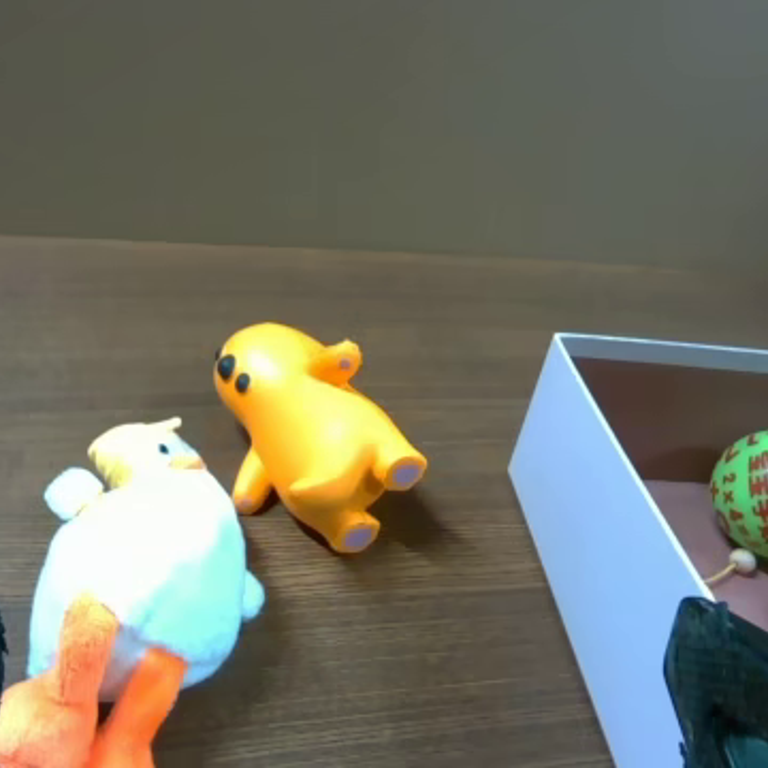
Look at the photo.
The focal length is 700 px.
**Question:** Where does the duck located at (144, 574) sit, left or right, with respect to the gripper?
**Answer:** Left.

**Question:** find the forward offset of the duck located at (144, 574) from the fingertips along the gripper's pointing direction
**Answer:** Roughly 10.3 cm.

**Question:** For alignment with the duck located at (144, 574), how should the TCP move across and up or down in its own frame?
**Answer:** 6.2 cm left; 8.1 cm down.

